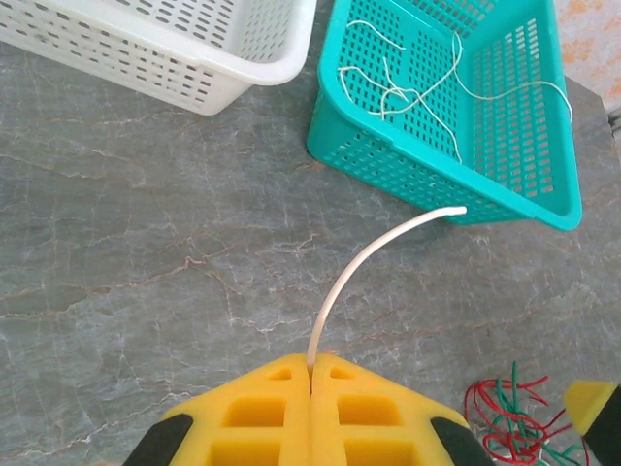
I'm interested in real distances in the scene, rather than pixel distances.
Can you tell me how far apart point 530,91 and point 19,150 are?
47.4 cm

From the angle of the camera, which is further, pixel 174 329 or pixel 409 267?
pixel 409 267

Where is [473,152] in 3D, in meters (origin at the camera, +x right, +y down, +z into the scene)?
(0.195, -0.094, 0.441)

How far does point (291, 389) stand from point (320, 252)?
254mm

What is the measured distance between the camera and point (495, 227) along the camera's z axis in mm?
438

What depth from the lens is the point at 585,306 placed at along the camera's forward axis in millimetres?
466

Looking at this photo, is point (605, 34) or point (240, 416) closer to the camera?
point (240, 416)

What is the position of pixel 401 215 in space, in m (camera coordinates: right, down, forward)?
(0.095, -0.019, 0.381)

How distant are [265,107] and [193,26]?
9.3cm

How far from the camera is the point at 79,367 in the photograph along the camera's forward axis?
0.23 meters

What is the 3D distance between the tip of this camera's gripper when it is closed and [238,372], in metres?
0.19

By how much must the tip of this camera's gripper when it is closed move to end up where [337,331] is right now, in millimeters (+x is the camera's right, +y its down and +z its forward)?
(24, 44, 216)

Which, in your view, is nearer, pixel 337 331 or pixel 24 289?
pixel 24 289

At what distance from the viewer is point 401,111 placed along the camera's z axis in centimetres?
42.0

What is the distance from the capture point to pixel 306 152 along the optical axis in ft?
1.16

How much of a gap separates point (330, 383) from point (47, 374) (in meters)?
0.22

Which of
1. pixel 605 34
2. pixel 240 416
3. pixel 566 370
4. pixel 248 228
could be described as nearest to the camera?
pixel 240 416

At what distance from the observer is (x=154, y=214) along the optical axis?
0.906 ft

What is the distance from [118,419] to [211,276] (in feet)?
0.35

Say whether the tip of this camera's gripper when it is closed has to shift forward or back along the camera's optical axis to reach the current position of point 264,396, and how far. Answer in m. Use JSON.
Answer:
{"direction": "back", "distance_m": 0.022}

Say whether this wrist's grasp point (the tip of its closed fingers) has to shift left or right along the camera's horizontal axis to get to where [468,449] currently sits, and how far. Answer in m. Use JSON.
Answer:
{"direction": "right", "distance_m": 0.022}

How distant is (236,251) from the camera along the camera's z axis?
0.964 ft

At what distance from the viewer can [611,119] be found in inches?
28.56

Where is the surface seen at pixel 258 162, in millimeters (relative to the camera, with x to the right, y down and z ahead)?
(-41, -61, 328)

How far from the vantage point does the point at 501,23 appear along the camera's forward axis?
484mm

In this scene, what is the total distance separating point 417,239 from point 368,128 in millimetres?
165

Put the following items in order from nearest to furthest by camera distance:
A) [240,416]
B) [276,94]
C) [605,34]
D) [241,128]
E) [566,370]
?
1. [240,416]
2. [241,128]
3. [276,94]
4. [566,370]
5. [605,34]
